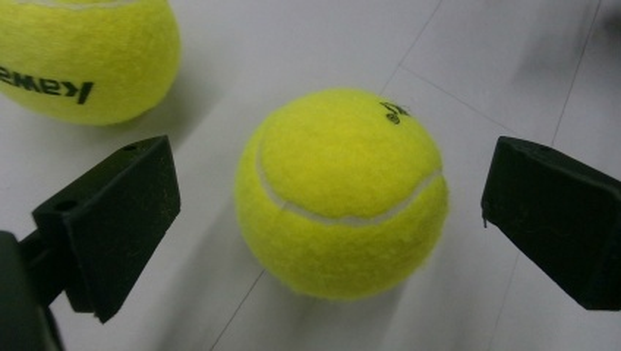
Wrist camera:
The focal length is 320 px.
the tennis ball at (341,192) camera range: 2.9 inches
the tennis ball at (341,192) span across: 2.2 inches
